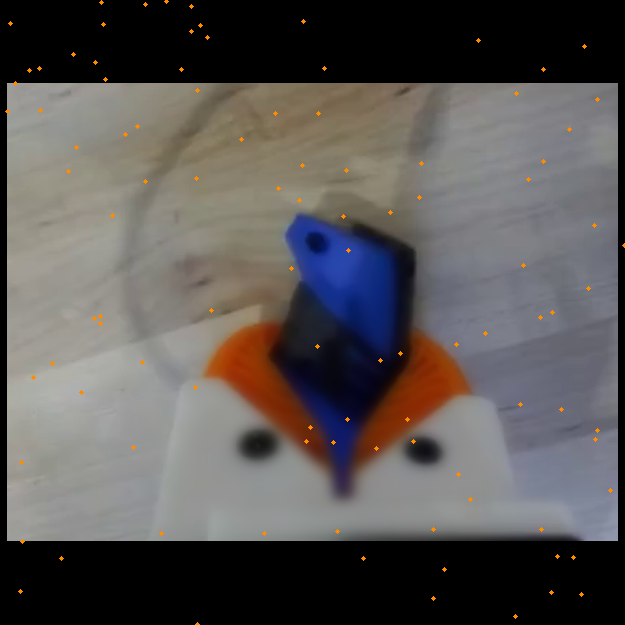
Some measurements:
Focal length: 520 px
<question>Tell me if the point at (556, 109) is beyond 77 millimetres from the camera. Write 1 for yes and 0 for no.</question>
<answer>1</answer>
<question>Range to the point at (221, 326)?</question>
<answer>215 millimetres</answer>
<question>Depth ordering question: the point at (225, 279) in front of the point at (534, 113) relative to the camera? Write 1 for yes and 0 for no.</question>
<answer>0</answer>
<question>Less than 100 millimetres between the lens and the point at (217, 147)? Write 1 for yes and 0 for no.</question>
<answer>0</answer>
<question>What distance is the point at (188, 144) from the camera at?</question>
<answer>198 millimetres</answer>
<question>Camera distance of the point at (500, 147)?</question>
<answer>186 millimetres</answer>
